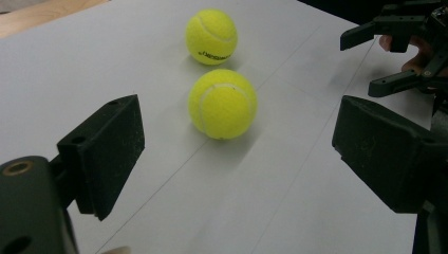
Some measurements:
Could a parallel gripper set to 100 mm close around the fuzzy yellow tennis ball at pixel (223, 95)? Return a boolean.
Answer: true
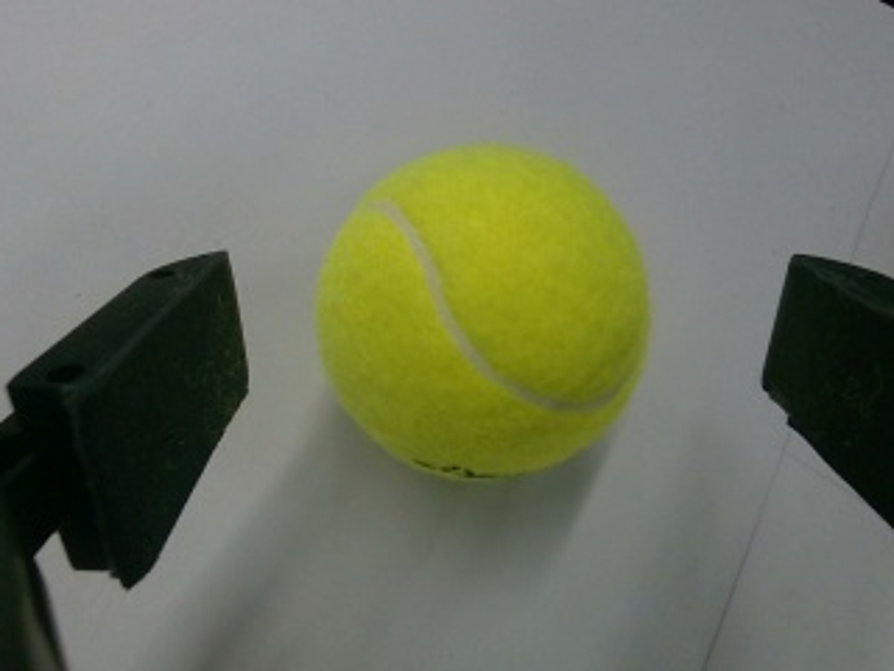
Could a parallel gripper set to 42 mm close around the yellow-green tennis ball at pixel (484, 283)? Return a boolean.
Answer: false
